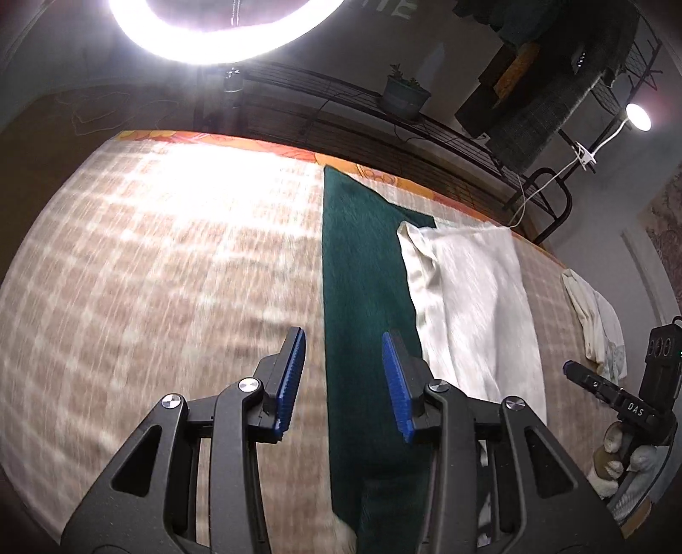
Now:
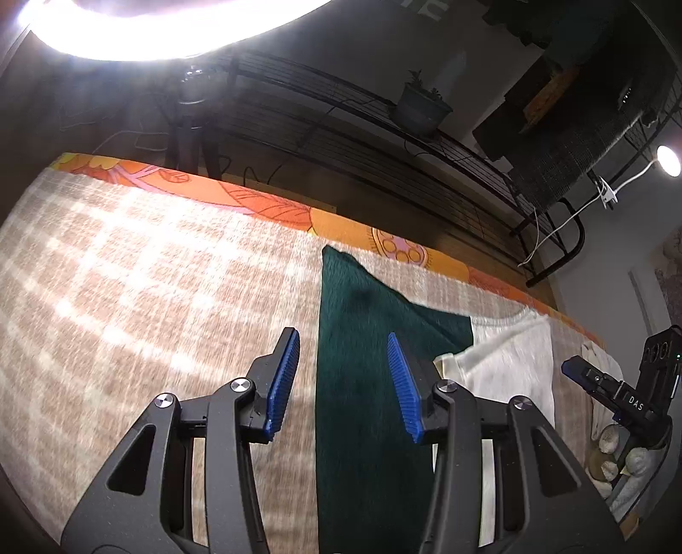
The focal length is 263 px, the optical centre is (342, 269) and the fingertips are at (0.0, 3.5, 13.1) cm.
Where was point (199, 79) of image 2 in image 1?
[237, 76]
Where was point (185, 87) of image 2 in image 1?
[227, 81]
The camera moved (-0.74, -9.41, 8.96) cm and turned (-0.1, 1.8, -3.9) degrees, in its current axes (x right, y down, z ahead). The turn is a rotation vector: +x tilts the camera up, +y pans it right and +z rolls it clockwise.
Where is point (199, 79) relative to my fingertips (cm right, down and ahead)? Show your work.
In image 1: (237, 76)
Lens distortion: too large to triangulate
Depth by eye ≈ 14.1 cm
Right of the camera ≈ -11.0 cm
Down from the camera ≈ -14.7 cm
From the fingertips = (right, down, depth) - fingertips = (-11.0, -14.7, 14.1) - (0.0, 3.5, 13.1) = (-11.0, -18.2, 1.0) cm
Between the fingers? no
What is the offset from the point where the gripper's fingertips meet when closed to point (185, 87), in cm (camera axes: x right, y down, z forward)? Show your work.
In image 1: (227, 81)
Lens distortion: too large to triangulate
Depth by eye ≈ 13.9 cm
Right of the camera ≈ -12.2 cm
Down from the camera ≈ -14.2 cm
From the fingertips = (right, down, depth) - fingertips = (-12.2, -14.2, 13.9) - (0.0, 3.5, 13.1) = (-12.2, -17.7, 0.8) cm
Between the fingers? no
